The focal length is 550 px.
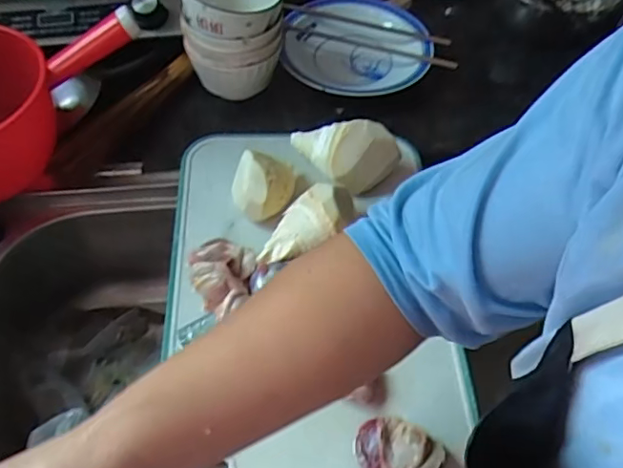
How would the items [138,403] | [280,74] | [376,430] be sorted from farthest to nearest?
[280,74], [376,430], [138,403]

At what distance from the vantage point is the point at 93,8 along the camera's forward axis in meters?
0.67

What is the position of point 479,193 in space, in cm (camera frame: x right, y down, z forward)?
(8.2, -2.0, 26.9)

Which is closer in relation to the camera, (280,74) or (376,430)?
(376,430)

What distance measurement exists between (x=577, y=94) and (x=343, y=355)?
17.2cm

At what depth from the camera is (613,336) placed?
0.21 meters

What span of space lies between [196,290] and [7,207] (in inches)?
10.11

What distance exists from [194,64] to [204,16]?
88 mm

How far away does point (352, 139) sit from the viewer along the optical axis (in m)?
0.56

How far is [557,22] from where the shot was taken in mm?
788

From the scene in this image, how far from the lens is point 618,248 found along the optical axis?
21.4cm

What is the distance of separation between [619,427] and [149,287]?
60.1cm

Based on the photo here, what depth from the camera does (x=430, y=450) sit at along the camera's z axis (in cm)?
43.5

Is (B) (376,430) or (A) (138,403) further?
(B) (376,430)

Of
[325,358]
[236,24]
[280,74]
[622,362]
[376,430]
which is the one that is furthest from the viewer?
[280,74]

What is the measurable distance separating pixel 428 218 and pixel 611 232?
9.8cm

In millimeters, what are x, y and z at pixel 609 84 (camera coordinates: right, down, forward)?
(119, -60, 223)

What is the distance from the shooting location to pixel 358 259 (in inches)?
12.20

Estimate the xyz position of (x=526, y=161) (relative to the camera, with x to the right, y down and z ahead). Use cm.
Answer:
(9.7, -3.3, 25.0)

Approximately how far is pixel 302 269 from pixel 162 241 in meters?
0.42

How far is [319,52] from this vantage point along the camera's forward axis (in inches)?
29.04

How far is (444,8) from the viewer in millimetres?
835

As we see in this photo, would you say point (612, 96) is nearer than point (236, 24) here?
Yes
